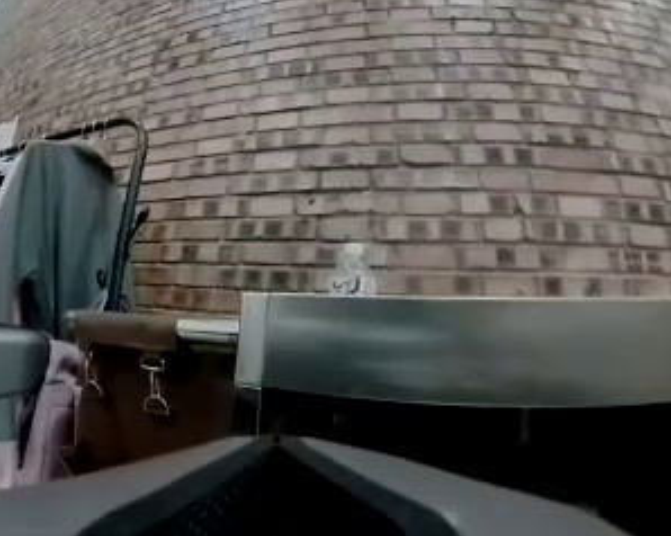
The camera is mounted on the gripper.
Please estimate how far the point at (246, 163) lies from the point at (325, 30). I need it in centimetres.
My estimate is 48.8 centimetres.

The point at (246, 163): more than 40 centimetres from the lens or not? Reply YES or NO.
YES

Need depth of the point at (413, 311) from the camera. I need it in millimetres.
Somewhere near 247 millimetres.

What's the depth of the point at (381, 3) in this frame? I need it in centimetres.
The depth is 89.6 centimetres.

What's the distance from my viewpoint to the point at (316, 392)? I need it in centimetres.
About 25.1 centimetres from the camera.

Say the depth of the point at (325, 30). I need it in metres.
Roughly 0.899 metres from the viewpoint.

